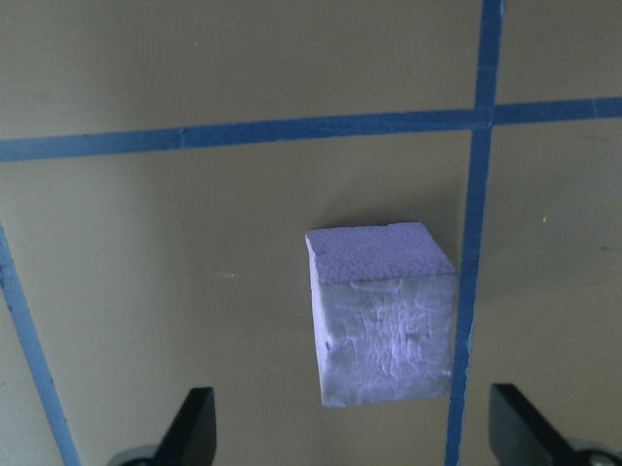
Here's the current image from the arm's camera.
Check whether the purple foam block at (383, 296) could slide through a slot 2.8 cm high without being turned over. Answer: no
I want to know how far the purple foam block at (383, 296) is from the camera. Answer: 17.9 cm
